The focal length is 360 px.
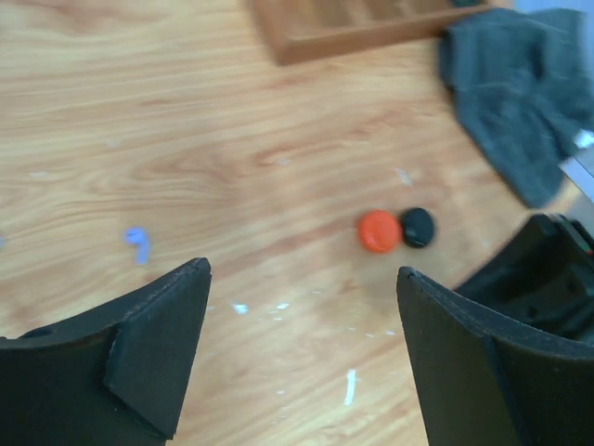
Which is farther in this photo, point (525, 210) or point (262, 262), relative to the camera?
point (525, 210)

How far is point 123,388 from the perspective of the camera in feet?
0.269

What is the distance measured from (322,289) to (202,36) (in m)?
0.299

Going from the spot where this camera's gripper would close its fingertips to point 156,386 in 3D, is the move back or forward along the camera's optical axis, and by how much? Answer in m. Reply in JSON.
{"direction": "back", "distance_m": 0.049}

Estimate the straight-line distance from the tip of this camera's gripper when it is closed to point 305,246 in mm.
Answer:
229

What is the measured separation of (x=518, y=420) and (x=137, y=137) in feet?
1.174

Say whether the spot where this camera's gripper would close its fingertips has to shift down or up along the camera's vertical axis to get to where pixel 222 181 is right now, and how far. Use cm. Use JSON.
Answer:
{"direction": "up", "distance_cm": 6.3}

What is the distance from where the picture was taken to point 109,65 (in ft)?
1.132

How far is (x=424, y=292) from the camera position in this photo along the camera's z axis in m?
0.116

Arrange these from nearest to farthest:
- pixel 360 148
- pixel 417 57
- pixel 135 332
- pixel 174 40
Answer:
1. pixel 135 332
2. pixel 174 40
3. pixel 360 148
4. pixel 417 57

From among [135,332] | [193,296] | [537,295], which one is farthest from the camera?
[537,295]

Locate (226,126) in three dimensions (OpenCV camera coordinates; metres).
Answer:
(-0.079, -0.103, 0.376)

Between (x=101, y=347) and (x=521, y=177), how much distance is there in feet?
1.835

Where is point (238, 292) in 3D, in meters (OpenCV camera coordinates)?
(-0.061, 0.062, 0.342)

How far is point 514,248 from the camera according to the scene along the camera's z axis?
0.269 metres

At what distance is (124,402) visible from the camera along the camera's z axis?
83 mm

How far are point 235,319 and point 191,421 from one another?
0.091 metres

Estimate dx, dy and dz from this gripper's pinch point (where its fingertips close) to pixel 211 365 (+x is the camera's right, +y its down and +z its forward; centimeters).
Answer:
(-8.0, 10.5, 17.0)

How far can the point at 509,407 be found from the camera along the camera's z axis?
0.067 metres

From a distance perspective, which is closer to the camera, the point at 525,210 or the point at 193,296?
the point at 193,296

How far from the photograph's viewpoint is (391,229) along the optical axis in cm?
40.0

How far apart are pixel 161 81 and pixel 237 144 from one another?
0.096 meters

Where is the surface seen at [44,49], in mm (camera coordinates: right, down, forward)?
(-236, -161, 326)

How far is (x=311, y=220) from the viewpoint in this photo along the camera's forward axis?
38.8cm

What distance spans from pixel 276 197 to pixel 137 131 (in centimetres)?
14.7

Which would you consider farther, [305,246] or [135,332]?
[305,246]

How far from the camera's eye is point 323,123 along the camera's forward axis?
422 mm
